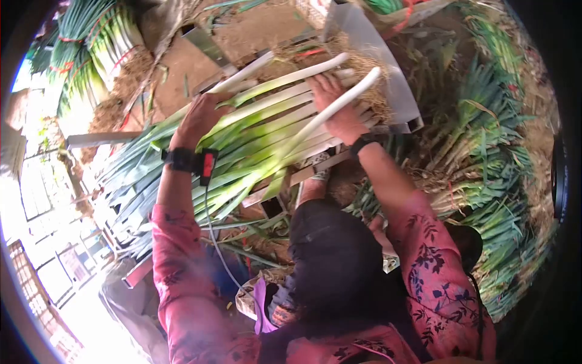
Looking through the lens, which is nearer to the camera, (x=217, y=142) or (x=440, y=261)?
(x=440, y=261)

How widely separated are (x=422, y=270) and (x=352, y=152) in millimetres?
252

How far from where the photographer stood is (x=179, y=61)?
55.8cm

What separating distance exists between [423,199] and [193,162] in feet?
1.265

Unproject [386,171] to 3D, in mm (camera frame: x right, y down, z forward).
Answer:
(181, -10, 292)

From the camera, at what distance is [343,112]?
1.144 ft

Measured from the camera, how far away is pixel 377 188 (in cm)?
30.5

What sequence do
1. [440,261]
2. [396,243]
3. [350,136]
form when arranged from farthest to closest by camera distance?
1. [350,136]
2. [396,243]
3. [440,261]

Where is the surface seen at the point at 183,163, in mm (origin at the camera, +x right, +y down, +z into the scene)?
(-162, -22, 269)

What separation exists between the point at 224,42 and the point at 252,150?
0.491 metres

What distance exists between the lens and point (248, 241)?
2.280 feet

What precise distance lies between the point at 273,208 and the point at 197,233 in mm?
416

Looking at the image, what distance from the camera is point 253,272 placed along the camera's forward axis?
0.732 metres

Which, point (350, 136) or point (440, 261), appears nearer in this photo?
point (440, 261)

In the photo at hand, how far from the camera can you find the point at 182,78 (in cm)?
58.1

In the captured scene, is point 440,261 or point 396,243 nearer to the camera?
point 440,261

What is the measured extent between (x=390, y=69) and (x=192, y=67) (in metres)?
0.670

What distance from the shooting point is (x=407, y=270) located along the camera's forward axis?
0.690 feet

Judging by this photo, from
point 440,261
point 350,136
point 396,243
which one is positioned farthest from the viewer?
point 350,136

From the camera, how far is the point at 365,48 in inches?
11.35

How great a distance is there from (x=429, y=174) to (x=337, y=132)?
451mm

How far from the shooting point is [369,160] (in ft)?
1.034

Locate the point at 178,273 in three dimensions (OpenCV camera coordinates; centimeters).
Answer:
(-14.8, 13.5, 20.6)
